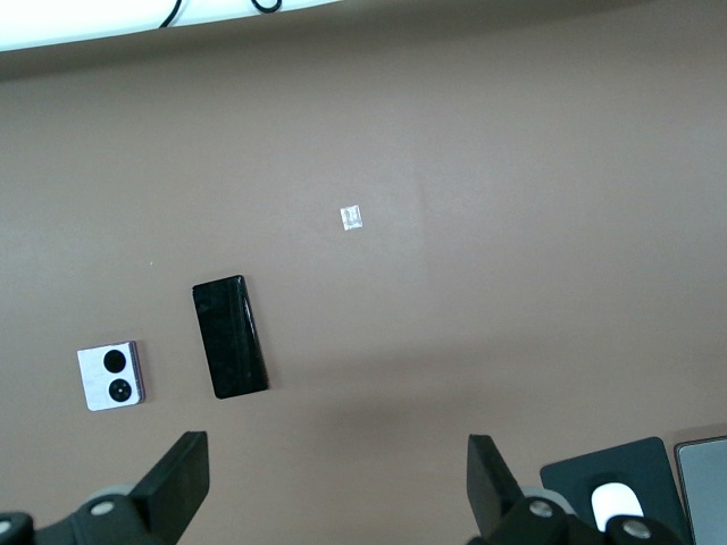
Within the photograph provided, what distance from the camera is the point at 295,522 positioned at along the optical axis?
0.595 m

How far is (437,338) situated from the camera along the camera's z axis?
57.7 cm

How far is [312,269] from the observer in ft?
1.919

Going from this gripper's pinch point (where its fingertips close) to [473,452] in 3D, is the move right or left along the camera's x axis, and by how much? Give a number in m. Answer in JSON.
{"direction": "right", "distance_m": 0.044}

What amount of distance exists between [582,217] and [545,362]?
0.193 metres

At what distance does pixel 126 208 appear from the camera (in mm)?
597

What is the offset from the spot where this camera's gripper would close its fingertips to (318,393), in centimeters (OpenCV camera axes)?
(-5.4, 9.3, 42.4)

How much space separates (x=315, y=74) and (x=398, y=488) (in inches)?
22.06

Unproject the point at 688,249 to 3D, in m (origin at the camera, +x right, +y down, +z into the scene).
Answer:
(0.410, -0.036, 0.555)

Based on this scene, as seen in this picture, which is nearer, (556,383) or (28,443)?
(556,383)

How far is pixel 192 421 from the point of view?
600mm

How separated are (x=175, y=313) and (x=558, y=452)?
542 mm

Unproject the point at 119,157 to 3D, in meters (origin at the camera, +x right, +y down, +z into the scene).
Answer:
(-0.337, -0.164, 0.595)

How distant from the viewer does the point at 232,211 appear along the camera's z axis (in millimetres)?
589

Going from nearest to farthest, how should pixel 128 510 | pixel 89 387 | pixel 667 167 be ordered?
pixel 128 510
pixel 667 167
pixel 89 387

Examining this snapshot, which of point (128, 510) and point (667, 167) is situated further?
point (667, 167)

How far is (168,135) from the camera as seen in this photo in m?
0.590

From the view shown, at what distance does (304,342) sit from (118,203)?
318mm

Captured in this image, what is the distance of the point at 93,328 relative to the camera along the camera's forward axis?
0.604 meters

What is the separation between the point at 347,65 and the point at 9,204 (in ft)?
1.649

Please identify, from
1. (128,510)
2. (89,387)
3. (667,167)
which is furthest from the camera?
(89,387)

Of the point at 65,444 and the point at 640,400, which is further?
the point at 65,444

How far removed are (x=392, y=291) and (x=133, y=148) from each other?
401 millimetres

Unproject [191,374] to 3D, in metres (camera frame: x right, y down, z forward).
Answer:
(-0.240, 0.132, 0.598)

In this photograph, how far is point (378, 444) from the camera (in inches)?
23.04

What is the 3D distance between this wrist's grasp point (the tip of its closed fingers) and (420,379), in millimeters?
430

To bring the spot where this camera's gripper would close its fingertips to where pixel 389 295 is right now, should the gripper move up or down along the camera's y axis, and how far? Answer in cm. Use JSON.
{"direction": "up", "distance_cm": 3.8}
